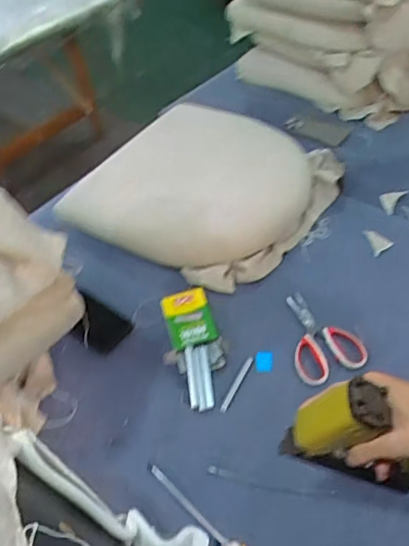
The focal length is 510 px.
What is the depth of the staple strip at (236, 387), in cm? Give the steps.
Opposite edges: (251, 356), (221, 412)
Actual span ≈ 10.4 cm
Span in the image = √((251 - 221)² + (412 - 356)²) = 64 px
Depth = focal length · actual span / span in the image = 510 · 10.4 / 64 = 82.9 cm
